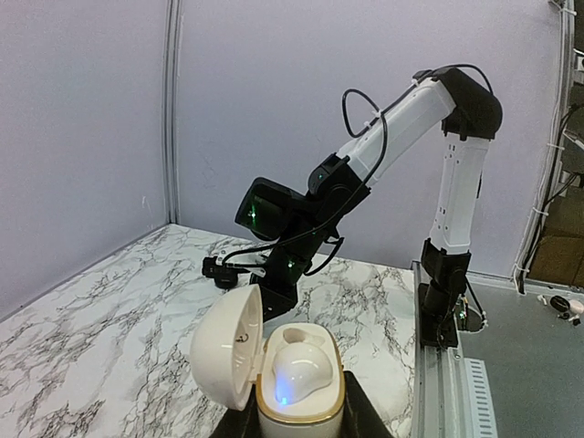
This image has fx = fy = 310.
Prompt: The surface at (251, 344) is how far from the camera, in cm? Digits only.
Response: 9.0

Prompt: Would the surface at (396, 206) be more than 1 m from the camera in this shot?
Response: no

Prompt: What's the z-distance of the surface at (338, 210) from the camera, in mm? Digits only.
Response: 388

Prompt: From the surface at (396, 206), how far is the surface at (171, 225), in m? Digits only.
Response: 0.638

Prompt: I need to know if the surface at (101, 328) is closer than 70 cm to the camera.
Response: yes

